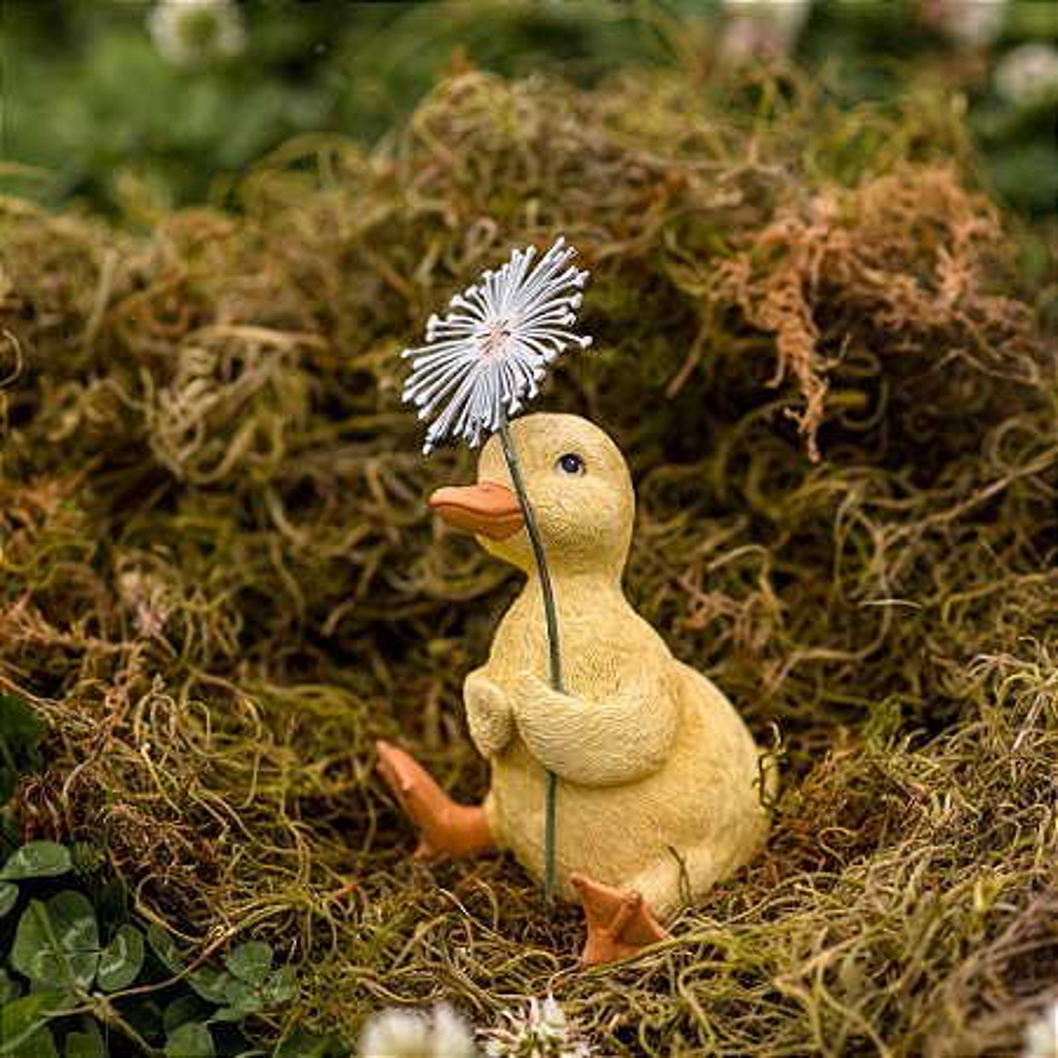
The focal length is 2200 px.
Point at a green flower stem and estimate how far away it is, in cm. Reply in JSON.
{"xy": [551, 635], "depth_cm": 48.6}
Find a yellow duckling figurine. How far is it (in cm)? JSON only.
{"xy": [605, 720], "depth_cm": 47.8}
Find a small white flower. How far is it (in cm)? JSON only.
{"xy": [494, 344], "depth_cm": 47.4}
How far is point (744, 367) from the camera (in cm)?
59.0
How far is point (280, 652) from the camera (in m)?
0.579
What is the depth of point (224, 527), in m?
0.588
